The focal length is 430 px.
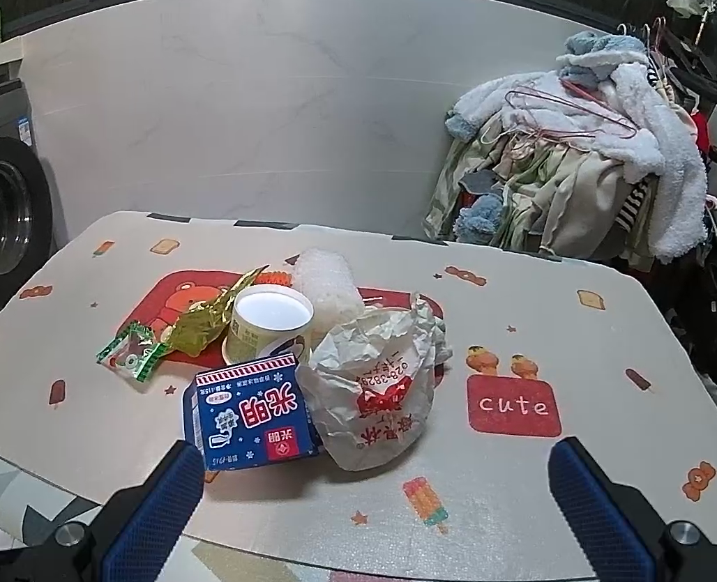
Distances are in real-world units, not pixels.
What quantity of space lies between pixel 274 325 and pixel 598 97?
1013 millimetres

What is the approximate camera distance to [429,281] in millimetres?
573

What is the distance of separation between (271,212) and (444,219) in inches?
21.65

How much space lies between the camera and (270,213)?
1.366 meters

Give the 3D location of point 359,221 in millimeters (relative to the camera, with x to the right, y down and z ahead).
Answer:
(3, -230, 1417)

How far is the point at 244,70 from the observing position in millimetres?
1107

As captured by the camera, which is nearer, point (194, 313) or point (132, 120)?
point (194, 313)

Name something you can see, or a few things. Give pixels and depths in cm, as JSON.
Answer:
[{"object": "gold foil wrapper", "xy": [207, 321], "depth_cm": 41.0}, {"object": "table", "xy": [517, 506], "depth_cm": 29.5}, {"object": "crumpled white paper bag", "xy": [377, 399], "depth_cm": 30.1}, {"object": "blue carton", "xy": [252, 417], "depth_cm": 30.2}, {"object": "green candy wrapper", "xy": [133, 353], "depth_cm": 42.0}, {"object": "paper cup", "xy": [269, 321], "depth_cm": 35.3}]

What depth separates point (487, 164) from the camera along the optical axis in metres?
1.113

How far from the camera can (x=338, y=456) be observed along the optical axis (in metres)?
0.308

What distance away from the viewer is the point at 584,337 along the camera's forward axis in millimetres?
482

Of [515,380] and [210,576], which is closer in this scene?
[210,576]

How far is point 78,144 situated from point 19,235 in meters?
0.346

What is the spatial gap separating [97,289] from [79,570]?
573mm

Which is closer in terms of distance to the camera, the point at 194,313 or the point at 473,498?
the point at 473,498

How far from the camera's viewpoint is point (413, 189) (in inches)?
53.94

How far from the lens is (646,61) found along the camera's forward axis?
76.6 centimetres

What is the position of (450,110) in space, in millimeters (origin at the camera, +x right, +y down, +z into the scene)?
(280, -566, 1232)
